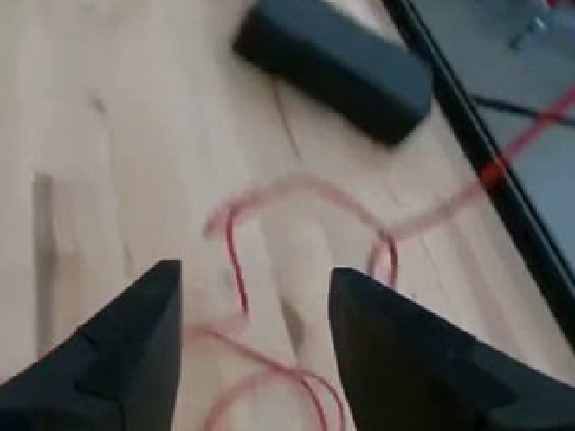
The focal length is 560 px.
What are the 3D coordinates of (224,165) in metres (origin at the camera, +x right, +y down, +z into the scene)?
(-0.041, -0.032, 0.353)

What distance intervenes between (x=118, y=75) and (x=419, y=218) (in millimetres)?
235

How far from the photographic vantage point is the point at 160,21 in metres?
0.403

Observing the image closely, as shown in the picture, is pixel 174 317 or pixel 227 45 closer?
pixel 174 317

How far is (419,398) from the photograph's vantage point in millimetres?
74

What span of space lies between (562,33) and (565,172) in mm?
1347

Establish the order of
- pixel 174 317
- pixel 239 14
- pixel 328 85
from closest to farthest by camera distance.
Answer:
pixel 174 317
pixel 328 85
pixel 239 14

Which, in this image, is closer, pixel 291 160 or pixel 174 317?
pixel 174 317

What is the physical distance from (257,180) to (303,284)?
0.074m

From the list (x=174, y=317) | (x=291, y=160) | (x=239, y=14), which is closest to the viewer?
(x=174, y=317)

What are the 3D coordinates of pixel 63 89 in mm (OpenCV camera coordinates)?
(-135, -76, 320)

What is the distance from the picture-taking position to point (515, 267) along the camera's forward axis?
0.445 metres

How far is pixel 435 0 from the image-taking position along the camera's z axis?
2.754 m

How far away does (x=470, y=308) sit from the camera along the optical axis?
39.3 cm

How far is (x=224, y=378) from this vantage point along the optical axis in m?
0.272

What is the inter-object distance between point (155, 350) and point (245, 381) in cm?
21.4

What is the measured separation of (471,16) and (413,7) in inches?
98.21

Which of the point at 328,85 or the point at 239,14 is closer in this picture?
the point at 328,85

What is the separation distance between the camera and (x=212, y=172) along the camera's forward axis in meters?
0.344

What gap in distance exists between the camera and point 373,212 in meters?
0.399

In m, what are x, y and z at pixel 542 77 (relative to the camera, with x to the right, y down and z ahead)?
(1.190, -0.660, 2.811)

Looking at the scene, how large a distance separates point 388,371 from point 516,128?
8.150 feet

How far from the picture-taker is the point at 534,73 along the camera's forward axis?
277.9cm
